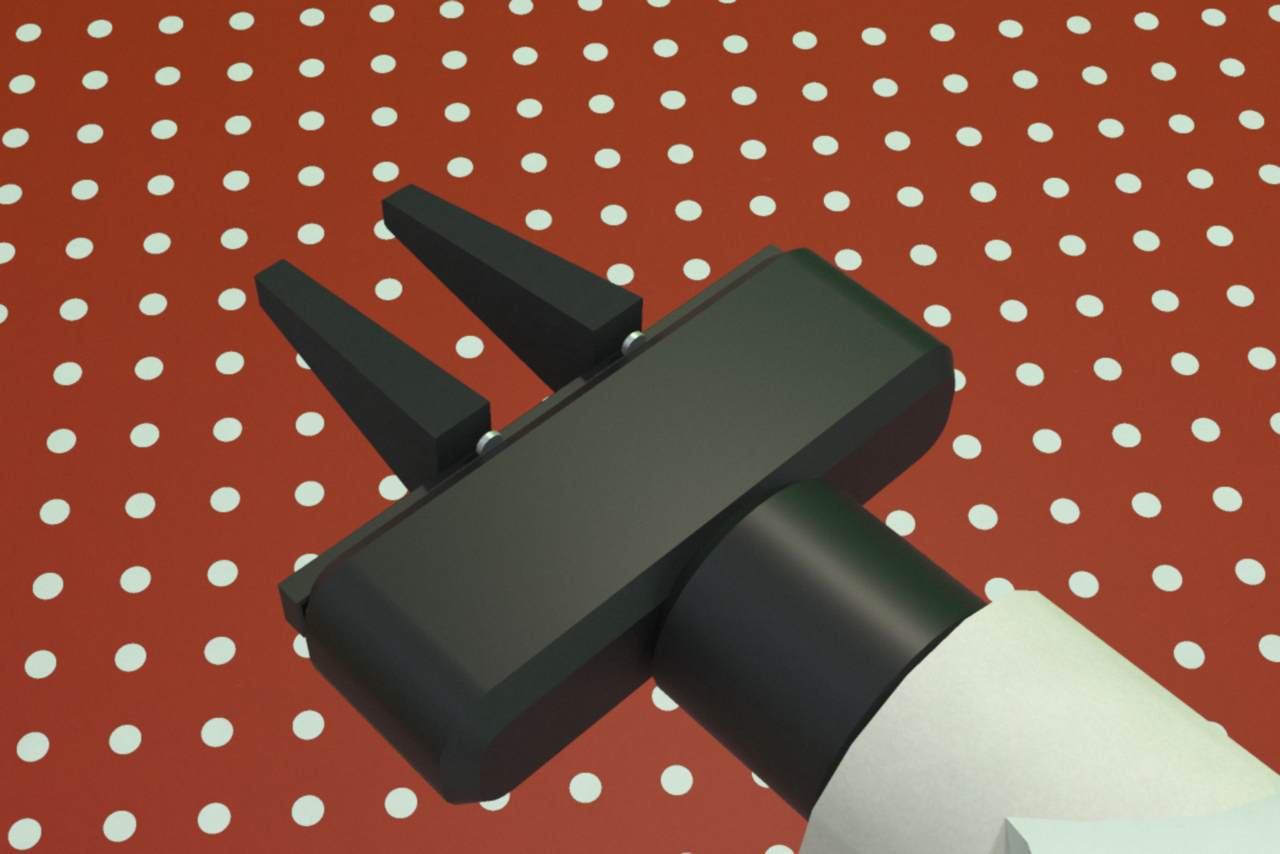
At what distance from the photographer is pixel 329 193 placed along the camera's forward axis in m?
1.367

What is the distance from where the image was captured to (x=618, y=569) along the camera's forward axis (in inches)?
11.41

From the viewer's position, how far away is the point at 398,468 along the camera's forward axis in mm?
331

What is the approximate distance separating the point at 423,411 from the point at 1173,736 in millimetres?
133

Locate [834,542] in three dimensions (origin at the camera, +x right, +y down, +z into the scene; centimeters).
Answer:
(3.0, 1.8, 28.5)

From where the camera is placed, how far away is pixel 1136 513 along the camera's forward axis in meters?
1.227

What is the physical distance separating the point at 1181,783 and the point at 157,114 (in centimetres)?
127.3

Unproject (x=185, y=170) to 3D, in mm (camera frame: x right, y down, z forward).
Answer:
(-343, -194, 1377)

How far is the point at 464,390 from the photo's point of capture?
12.42 inches

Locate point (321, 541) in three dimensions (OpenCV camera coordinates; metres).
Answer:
(-0.210, 0.076, 1.204)

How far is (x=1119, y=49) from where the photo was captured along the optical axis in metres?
1.463

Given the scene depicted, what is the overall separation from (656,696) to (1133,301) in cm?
46.9

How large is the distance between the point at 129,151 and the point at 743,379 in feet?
3.814

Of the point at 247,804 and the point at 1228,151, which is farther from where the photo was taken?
the point at 1228,151

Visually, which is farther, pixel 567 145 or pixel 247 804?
pixel 567 145

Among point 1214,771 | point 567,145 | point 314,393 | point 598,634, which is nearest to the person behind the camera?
point 1214,771

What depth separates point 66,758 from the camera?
1.118 meters

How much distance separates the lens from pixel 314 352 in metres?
0.337

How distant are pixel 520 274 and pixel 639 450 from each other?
0.050m

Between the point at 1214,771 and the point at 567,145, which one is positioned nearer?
the point at 1214,771

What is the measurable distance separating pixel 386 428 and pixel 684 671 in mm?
74

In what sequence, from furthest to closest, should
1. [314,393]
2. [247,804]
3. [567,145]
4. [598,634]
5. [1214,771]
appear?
[567,145] → [314,393] → [247,804] → [598,634] → [1214,771]

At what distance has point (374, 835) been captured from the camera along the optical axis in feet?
3.592
